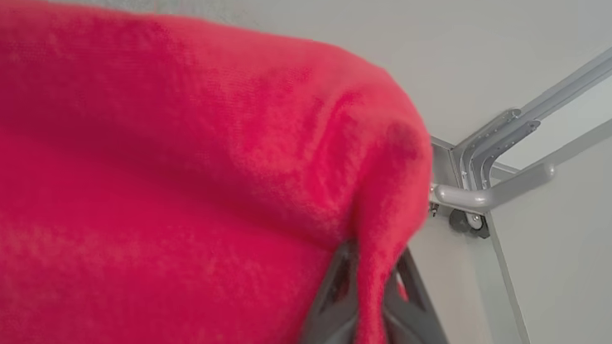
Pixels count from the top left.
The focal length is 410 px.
Operator: Does pixel column 611, row 35 lie beyond 1 m of the camera?
Robot: No
Operator: Does pixel column 274, row 9 lie beyond 0.29 m of the camera?
Robot: Yes
Operator: Does pixel column 455, row 247 lie beyond 1 m of the camera?
Robot: No
Operator: Does pixel column 542, row 143 lie beyond 1.8 m of the camera?
Robot: No
